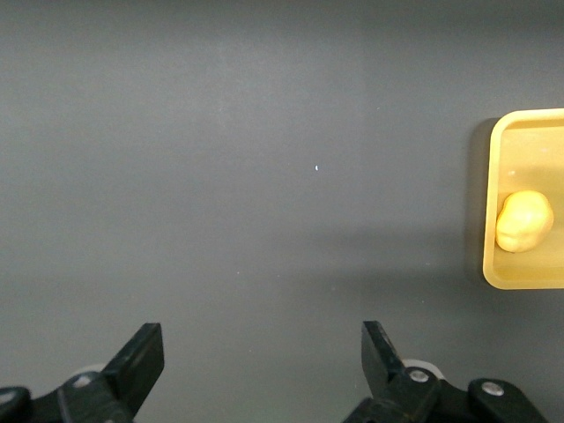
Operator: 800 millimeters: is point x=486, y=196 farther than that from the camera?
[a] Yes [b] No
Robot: b
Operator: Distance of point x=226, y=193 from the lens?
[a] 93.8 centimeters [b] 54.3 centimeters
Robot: b
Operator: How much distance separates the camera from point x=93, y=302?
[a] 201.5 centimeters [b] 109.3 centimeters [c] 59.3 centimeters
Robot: c
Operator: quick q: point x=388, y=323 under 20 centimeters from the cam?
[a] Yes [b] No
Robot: b
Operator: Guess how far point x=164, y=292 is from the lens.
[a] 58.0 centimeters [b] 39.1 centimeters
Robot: a
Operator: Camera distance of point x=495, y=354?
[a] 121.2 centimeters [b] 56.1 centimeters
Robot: b
